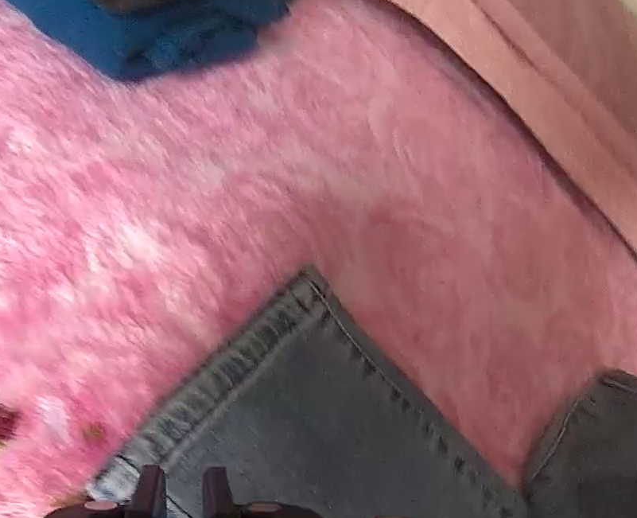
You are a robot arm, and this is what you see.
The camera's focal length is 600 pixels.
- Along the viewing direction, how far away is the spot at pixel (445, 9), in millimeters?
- 565 mm
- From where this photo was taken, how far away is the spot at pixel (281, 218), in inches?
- 13.4 in
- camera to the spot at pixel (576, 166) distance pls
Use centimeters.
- 62.7 cm
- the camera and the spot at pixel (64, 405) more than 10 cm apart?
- yes
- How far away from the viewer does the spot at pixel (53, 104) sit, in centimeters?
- 27.8 cm
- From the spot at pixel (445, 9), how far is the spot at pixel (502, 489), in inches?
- 17.8 in
